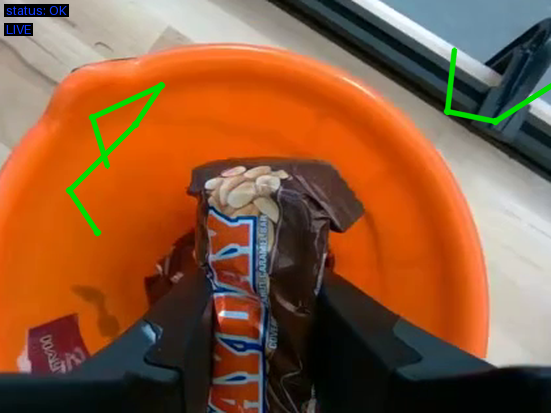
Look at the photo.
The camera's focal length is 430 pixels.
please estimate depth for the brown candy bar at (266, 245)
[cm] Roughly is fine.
9 cm.
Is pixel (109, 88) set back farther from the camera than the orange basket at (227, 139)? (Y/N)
N.
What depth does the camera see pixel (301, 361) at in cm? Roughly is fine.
9 cm.
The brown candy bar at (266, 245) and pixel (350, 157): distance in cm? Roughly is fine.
8 cm.
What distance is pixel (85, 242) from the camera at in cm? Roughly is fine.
16 cm.
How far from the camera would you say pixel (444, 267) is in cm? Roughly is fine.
15 cm.
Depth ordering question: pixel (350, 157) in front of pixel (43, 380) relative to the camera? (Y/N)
N.
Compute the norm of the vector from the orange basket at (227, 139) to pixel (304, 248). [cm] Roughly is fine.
9 cm.
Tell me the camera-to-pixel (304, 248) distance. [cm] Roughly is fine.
9 cm.
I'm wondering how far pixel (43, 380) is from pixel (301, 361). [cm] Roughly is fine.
6 cm.
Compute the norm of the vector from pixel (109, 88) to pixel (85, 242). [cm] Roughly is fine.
6 cm.
